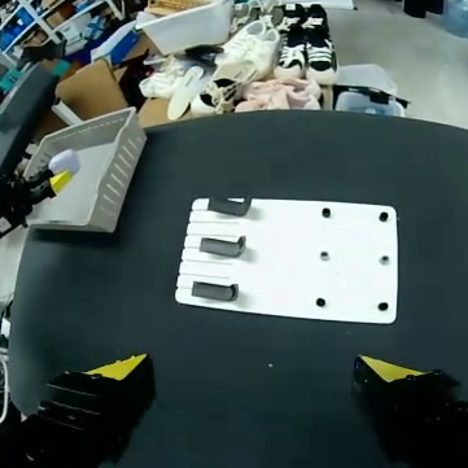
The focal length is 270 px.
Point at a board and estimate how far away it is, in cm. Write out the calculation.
Position in the image: (288, 258)
Edge pixels: (285, 316), (293, 200)
Size in the image = sqrt((293 - 285)**2 + (316 - 200)**2) = 116 px
Real size ~ 16.0 cm
Distance = focal length * real size / size in the image = 270 * 16.0 / 116 = 37.2 cm
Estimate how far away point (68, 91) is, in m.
1.10
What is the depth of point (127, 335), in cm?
38.9
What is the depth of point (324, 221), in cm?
35.9
